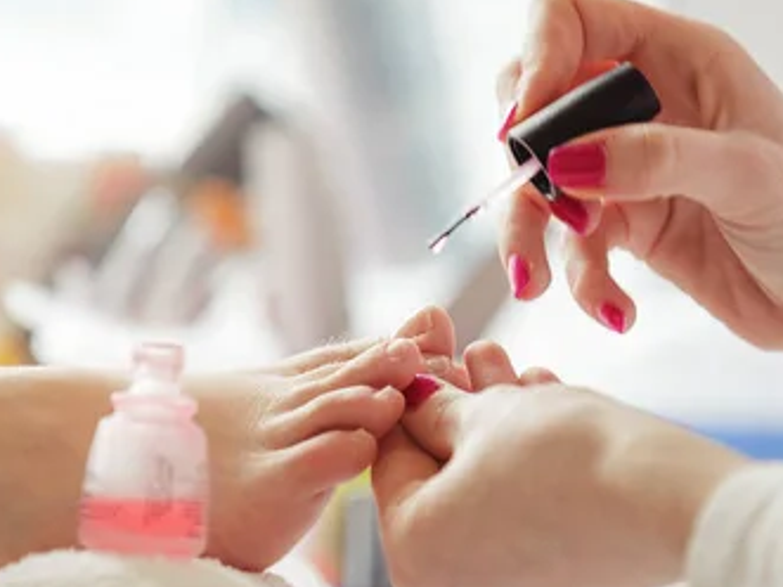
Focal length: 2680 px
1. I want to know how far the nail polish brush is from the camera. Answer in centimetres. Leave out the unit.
68.8
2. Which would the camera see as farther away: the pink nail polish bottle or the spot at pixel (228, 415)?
spot at pixel (228, 415)
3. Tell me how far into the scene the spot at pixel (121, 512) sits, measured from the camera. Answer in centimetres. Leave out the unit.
61.3
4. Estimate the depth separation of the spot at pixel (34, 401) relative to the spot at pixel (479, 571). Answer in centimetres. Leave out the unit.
9.6
